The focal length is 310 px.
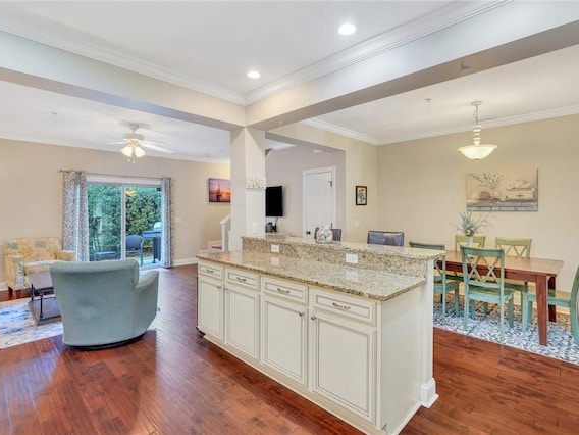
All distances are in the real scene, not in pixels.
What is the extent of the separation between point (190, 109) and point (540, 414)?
13.0 feet

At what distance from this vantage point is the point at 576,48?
2.57 meters

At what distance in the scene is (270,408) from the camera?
2.24 meters

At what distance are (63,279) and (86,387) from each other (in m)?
1.09

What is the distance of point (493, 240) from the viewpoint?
481 cm

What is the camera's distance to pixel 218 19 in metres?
2.31

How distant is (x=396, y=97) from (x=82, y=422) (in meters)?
4.22

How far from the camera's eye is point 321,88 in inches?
120

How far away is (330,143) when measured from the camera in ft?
17.0

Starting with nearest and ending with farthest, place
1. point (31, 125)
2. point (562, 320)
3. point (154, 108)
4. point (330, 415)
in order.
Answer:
1. point (330, 415)
2. point (154, 108)
3. point (562, 320)
4. point (31, 125)

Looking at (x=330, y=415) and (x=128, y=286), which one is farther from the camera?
(x=128, y=286)

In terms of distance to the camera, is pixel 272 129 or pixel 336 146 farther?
pixel 336 146

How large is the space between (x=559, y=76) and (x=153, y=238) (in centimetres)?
817

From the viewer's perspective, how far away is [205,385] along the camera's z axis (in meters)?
2.56

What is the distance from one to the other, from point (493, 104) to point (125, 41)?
419 centimetres

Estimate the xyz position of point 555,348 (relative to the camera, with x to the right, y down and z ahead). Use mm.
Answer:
(2664, 1312, 3049)

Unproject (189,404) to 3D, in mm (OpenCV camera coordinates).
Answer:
(-723, 1355, 2313)

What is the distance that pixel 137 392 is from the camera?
2493mm

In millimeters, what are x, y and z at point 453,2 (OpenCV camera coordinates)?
(1079, -1411, 2028)

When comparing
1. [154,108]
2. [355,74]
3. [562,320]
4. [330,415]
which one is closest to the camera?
[330,415]

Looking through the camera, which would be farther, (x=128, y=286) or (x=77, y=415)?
(x=128, y=286)

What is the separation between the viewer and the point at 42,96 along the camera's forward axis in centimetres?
391

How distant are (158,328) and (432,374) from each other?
304 cm
